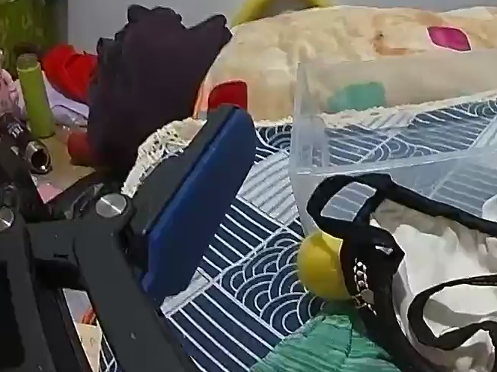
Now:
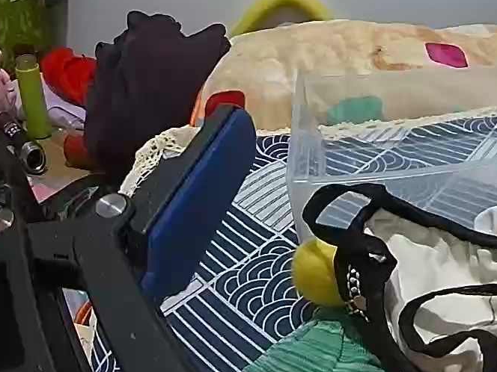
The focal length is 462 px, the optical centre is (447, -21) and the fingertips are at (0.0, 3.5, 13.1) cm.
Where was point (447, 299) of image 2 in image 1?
[456, 290]
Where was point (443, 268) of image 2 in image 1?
[451, 258]
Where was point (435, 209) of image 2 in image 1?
[441, 197]
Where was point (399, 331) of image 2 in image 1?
[409, 324]
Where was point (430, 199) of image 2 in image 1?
[436, 187]
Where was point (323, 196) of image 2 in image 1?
[327, 188]
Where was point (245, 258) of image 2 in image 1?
[250, 252]
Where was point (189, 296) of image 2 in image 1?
[195, 293]
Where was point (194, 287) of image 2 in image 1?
[199, 285]
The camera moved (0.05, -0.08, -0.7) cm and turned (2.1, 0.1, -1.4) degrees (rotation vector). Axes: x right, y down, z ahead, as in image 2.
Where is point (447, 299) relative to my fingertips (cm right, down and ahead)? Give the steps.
In image 1: (456, 290)
Lens distortion: too large to triangulate
Depth ≈ 20.9 cm
Right of the camera ≈ 0.0 cm
Down from the camera ≈ 17.6 cm
Offset = (right, down, depth) − fingertips = (0.0, 17.6, 20.9) − (0.0, 3.5, 13.1) = (0.0, 14.1, 7.8) cm
Between the fingers? no
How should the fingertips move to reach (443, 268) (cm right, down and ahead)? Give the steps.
In image 1: (451, 258)
Lens distortion: too large to triangulate
Depth ≈ 23.2 cm
Right of the camera ≈ -0.3 cm
Down from the camera ≈ 17.0 cm
Offset = (right, down, depth) − fingertips = (-0.3, 17.0, 23.2) − (0.0, 3.5, 13.1) = (-0.3, 13.5, 10.1) cm
Between the fingers? no
